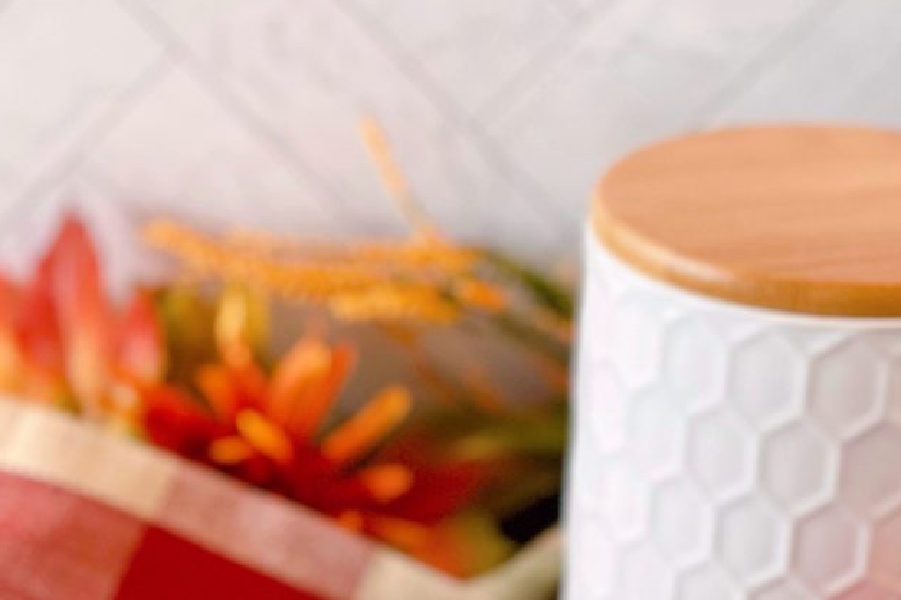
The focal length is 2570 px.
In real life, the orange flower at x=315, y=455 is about 0.102 meters long.
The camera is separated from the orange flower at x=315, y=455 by 0.703 meters.
